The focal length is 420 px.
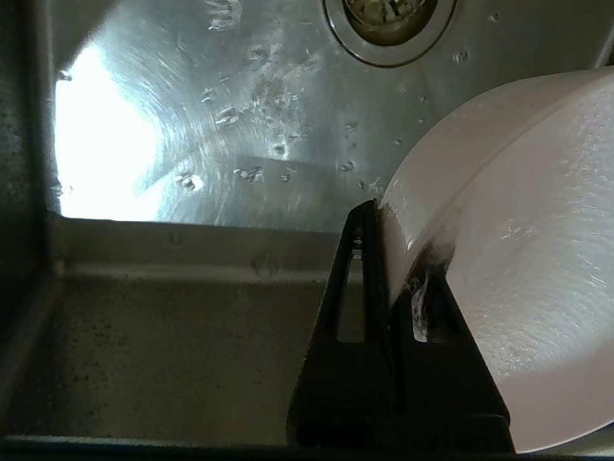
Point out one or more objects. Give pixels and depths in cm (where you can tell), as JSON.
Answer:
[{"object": "drain strainer", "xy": [387, 20], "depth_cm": 33.6}, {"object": "wet pink bowl", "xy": [579, 243]}]

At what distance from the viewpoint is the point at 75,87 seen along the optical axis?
30.8 centimetres

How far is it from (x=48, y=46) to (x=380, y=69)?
24.5cm

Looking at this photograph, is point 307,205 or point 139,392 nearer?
point 139,392

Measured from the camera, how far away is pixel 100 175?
1.105ft

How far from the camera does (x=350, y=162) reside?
381mm

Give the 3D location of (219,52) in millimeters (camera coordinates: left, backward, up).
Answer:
(65, -319, 134)

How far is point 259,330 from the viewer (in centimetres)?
34.2

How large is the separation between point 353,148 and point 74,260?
0.255m

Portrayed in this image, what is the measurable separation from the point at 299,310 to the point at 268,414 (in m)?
0.112

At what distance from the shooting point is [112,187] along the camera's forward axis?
342 mm

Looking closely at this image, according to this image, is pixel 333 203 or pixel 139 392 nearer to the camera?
pixel 139 392

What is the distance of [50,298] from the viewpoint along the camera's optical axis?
1.092 ft

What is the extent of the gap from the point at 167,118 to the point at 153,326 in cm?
16.2

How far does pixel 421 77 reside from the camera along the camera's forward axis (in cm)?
35.9

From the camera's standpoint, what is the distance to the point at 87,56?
302mm

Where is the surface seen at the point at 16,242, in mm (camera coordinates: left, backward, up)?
(199, -298, -8)
